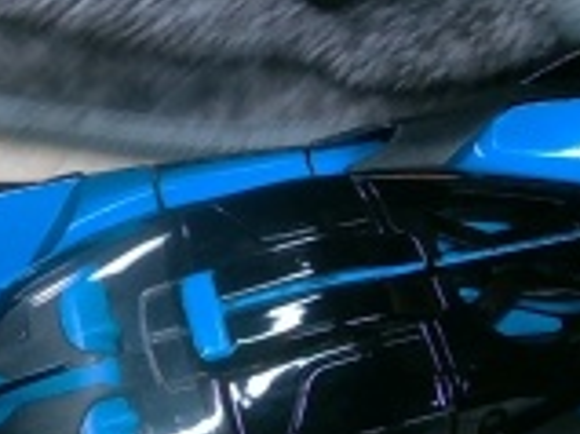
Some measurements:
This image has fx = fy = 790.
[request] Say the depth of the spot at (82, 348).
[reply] 9.8 cm
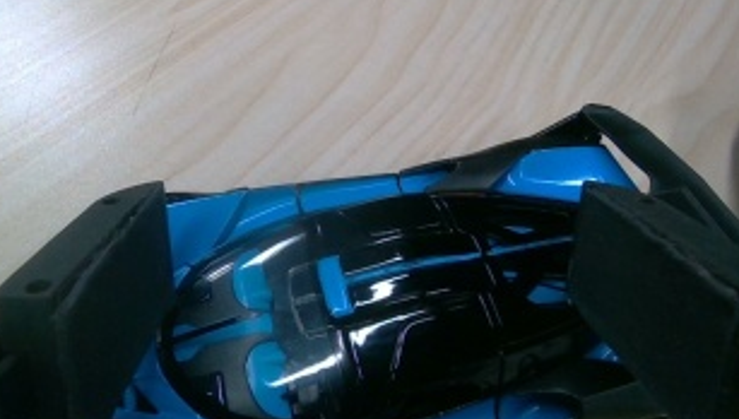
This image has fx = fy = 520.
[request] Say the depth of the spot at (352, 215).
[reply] 10.6 cm
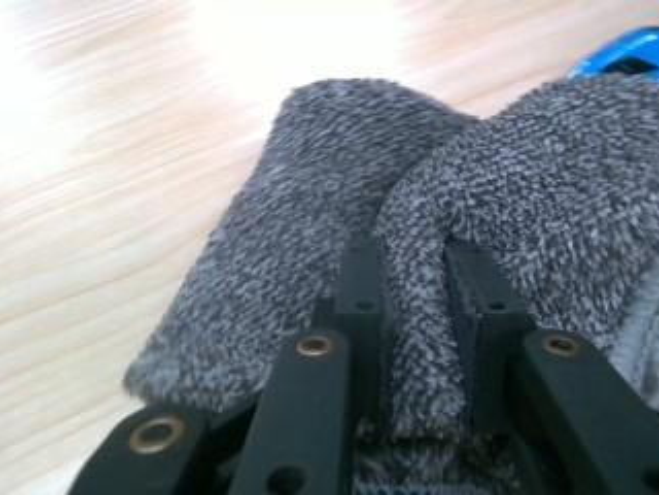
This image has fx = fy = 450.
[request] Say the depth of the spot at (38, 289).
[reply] 14.3 cm
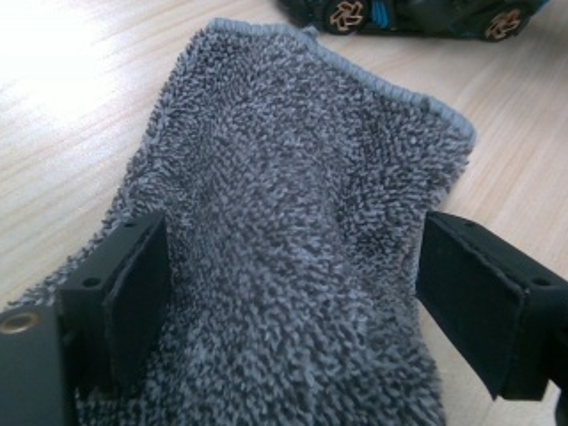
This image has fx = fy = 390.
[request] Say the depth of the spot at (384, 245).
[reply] 11.0 cm
